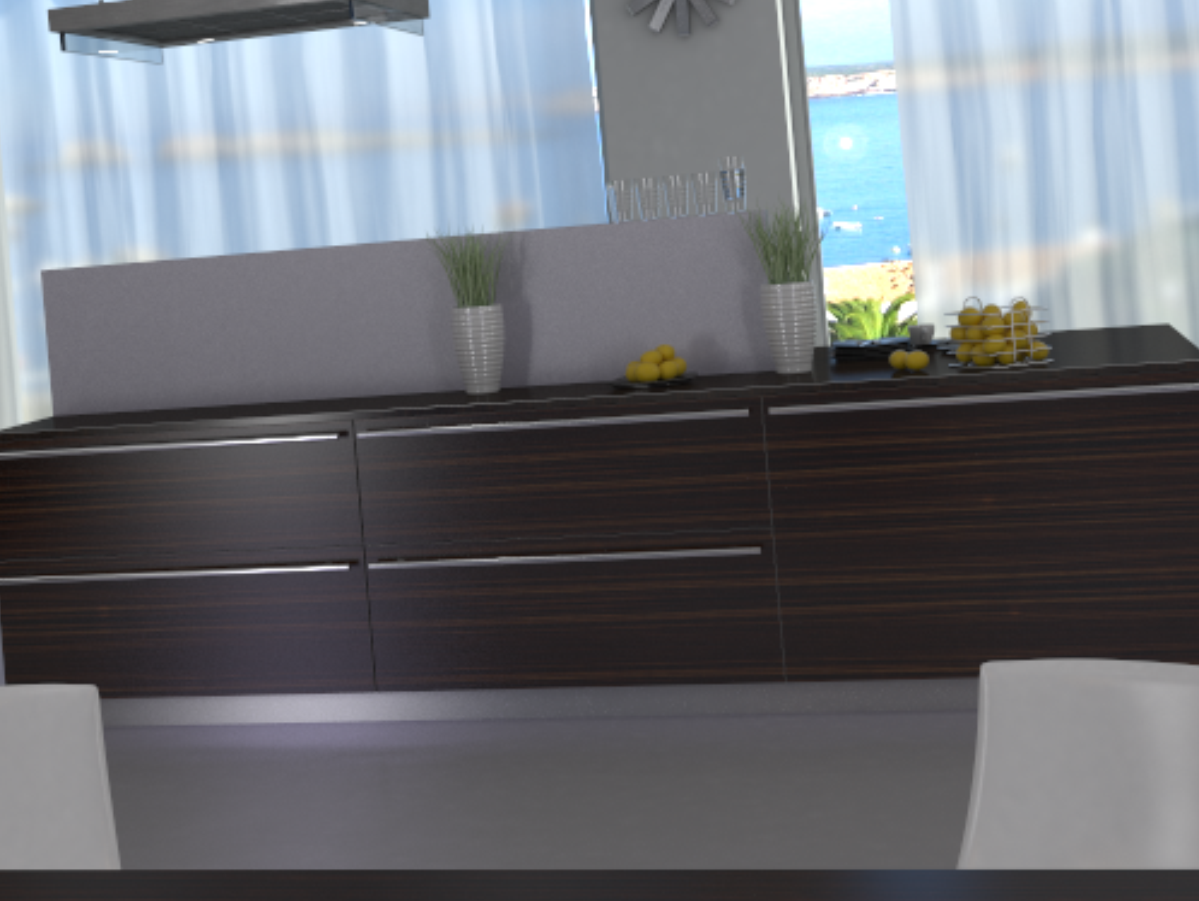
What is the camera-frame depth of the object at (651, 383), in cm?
582.2
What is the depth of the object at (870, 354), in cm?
609.8
